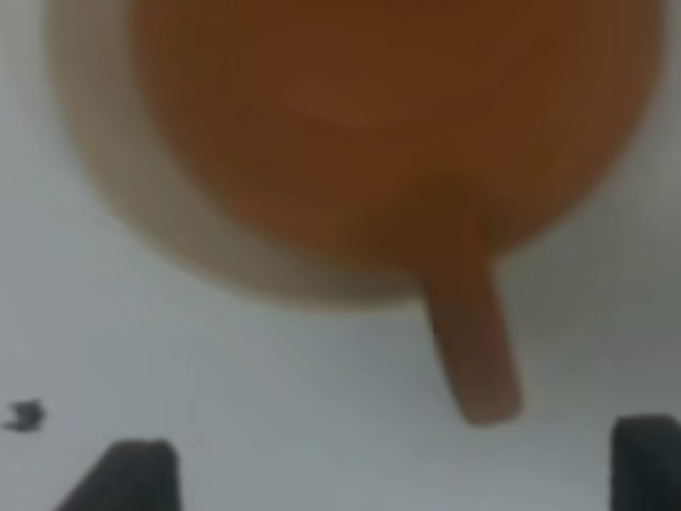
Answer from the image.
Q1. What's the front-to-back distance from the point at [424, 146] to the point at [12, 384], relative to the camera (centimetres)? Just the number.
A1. 5.2

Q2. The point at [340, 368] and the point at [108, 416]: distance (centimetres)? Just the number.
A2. 4.6

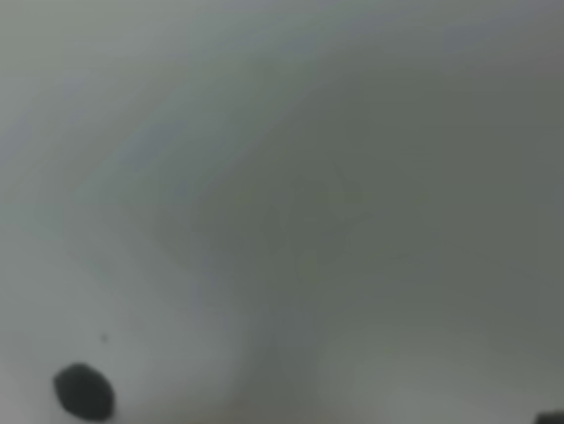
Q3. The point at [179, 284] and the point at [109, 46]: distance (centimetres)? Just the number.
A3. 4.2

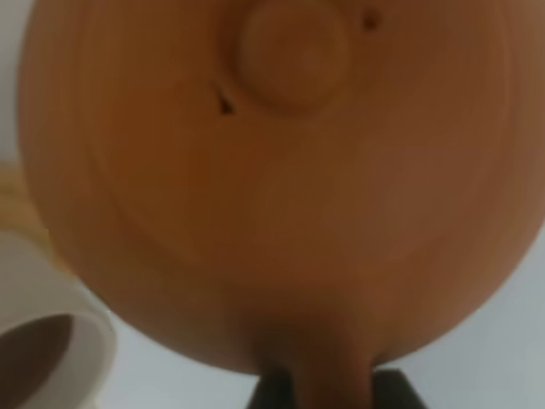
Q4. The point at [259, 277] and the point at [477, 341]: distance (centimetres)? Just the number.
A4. 37.4

